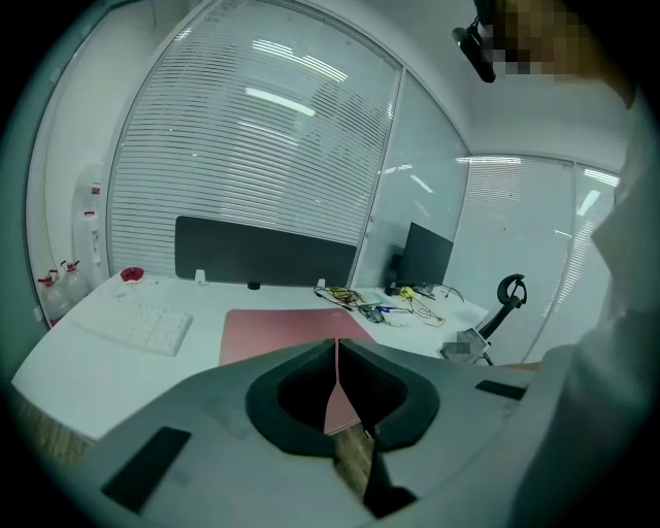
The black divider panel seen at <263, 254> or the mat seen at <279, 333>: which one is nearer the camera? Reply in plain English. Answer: When the black divider panel seen at <263, 254> and the mat seen at <279, 333> are compared by distance to the camera, the closer is the mat.
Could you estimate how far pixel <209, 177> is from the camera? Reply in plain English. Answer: Looking through the camera, pixel <209, 177> is about 441 mm away.
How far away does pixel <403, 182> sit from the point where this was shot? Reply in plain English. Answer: Along the camera's viewing axis, pixel <403, 182> is 865 mm out.
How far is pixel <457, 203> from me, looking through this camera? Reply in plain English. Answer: The picture puts pixel <457, 203> at a depth of 1274 mm.
